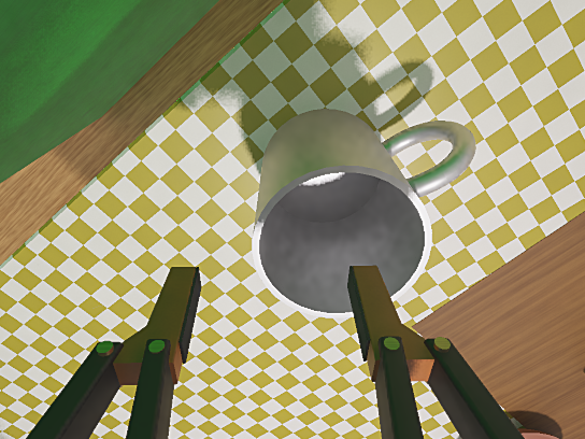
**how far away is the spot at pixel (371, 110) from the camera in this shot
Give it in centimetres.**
24.5 centimetres

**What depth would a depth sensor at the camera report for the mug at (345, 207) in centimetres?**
27.1 centimetres

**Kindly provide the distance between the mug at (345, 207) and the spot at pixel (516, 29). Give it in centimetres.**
13.7 centimetres

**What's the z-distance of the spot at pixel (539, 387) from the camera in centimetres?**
36.1 centimetres

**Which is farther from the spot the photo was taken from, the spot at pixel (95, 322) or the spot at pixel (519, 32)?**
The spot at pixel (95, 322)

